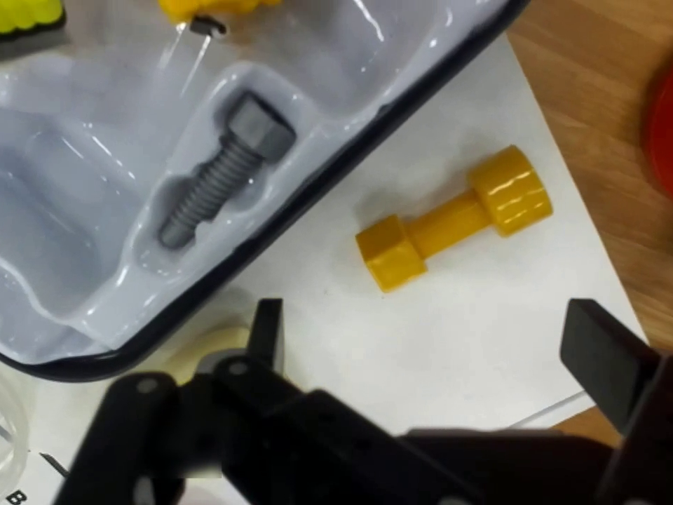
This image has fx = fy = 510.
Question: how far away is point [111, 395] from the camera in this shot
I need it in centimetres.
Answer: 10.4 centimetres.

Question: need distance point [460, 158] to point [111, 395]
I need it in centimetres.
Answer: 15.0 centimetres.

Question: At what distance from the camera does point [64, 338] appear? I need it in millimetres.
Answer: 176 millimetres.

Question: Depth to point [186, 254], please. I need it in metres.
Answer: 0.156 metres.

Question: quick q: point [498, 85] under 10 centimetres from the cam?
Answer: Nope.

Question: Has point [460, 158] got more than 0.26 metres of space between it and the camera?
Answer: Nope.

